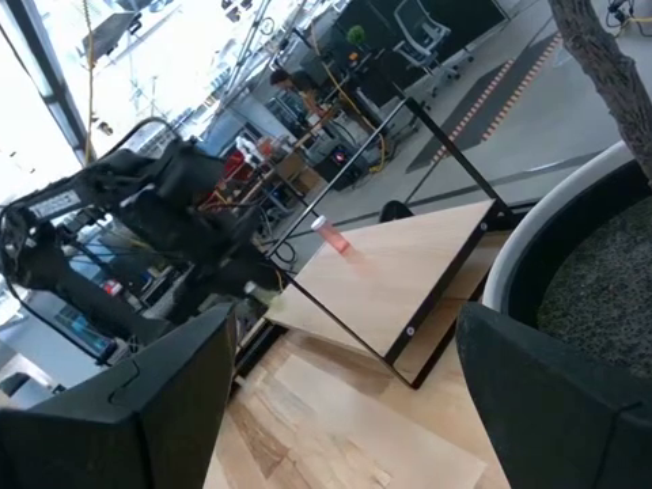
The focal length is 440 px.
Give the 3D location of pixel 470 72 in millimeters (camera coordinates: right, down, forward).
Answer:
(1416, -1686, 4382)

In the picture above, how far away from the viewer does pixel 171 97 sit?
13.280ft

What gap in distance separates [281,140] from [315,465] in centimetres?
400.0

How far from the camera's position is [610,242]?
18.3 centimetres

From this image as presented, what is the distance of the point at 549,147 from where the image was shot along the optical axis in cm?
239.7

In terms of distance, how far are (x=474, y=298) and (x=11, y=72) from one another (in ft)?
13.48

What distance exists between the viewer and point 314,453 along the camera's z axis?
44.1 centimetres

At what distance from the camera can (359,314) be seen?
1.575 feet

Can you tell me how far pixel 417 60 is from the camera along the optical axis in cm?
417.5

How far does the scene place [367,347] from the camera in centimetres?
41.4

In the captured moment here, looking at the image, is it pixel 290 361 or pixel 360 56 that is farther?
pixel 360 56

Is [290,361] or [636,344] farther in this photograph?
[290,361]

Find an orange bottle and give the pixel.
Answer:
(334, 238)

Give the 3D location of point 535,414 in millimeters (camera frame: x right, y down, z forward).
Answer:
(36, 29, 76)

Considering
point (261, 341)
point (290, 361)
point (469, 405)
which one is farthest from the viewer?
point (261, 341)

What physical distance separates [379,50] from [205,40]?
159.9cm

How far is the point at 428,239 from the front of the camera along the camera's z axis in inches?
19.19

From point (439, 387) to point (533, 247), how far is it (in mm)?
224
